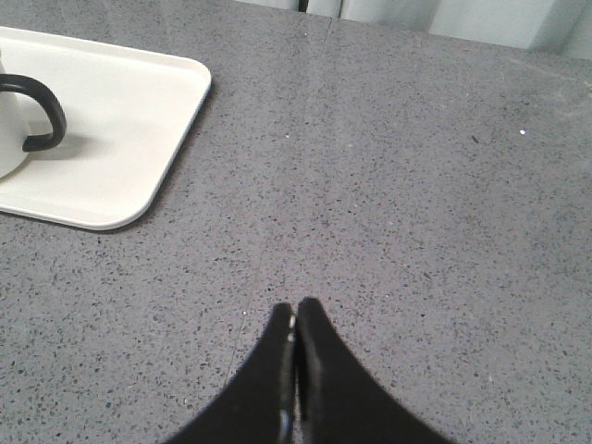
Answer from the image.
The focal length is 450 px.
For the surface at (557, 268) and the surface at (69, 100), which is farther from the camera? Tell me briefly.

The surface at (69, 100) is more distant.

The surface at (446, 204) vs the surface at (240, 374): is the first one farther from the camera? Answer yes or no.

Yes.

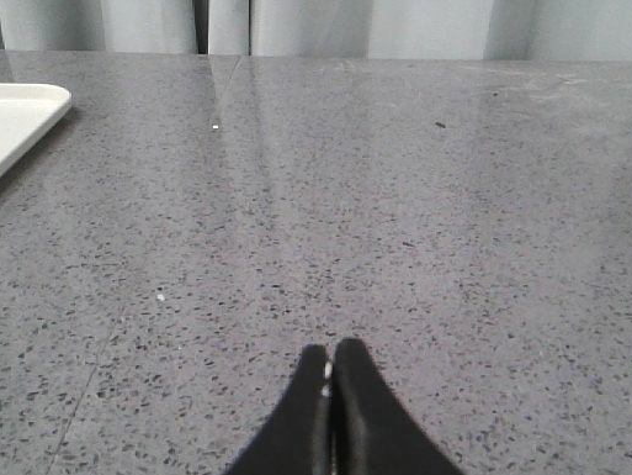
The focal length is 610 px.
For the surface at (327, 4) and the surface at (370, 201), which is farther from the camera? Tell me briefly.

The surface at (327, 4) is more distant.

The surface at (180, 132) vs the surface at (518, 15): is the first one farther from the camera? Answer yes or no.

No.

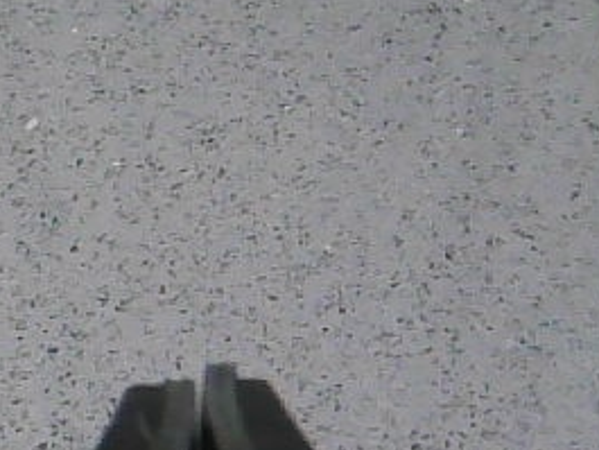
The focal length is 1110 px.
The surface at (464, 261) vs the surface at (41, 12): is the first one farther from the camera? Answer yes or no.

No.

